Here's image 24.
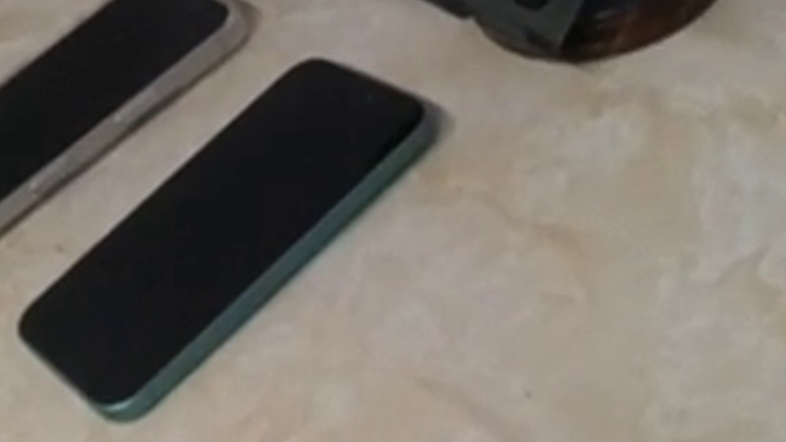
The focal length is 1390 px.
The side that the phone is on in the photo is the left.
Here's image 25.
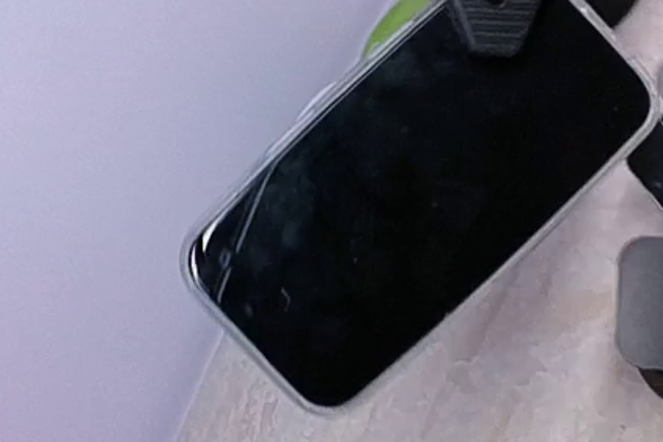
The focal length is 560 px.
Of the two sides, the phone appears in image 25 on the right.
